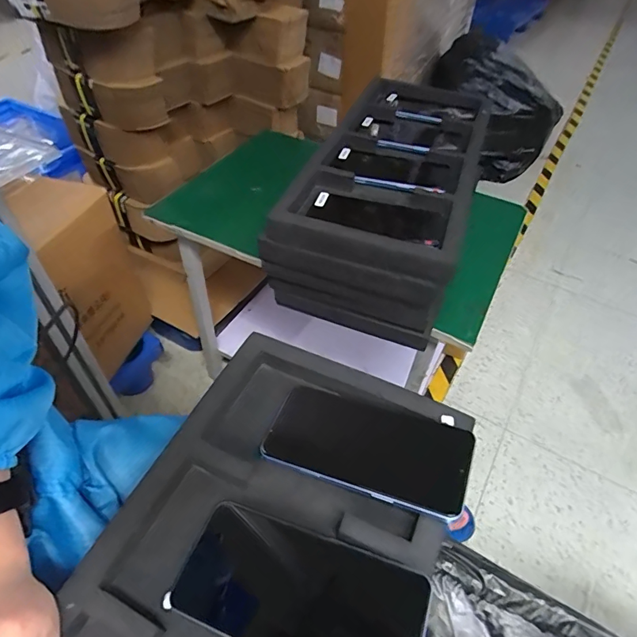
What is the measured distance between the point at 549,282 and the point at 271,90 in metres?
1.01

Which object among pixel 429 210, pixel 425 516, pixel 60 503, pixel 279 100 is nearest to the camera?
pixel 425 516

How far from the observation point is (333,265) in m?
0.53

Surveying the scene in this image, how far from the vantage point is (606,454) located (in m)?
1.06

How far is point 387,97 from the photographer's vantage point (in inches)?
32.41

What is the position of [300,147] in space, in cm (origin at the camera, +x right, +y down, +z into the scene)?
(-4.2, -39.6, 102.5)

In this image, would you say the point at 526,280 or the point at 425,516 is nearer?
the point at 425,516

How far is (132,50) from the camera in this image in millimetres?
925

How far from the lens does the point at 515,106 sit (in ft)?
5.79

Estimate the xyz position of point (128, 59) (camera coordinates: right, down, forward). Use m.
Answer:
(-0.399, -0.543, 0.929)

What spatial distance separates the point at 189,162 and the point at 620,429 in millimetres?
1274

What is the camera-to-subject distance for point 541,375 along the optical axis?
3.865ft

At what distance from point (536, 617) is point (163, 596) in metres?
0.26

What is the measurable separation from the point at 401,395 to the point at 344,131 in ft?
1.46

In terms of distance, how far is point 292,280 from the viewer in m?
0.58

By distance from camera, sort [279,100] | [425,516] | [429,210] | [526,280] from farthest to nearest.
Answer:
[526,280], [279,100], [429,210], [425,516]

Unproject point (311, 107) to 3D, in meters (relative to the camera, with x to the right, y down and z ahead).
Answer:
(-0.027, -0.785, 1.649)

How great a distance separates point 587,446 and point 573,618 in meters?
0.89

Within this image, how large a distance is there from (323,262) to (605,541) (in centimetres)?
86.9

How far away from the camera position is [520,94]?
5.605ft

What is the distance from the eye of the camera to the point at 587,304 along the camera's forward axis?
1.34 metres

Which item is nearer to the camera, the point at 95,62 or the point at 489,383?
the point at 95,62

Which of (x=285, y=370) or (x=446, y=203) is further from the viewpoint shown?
(x=446, y=203)
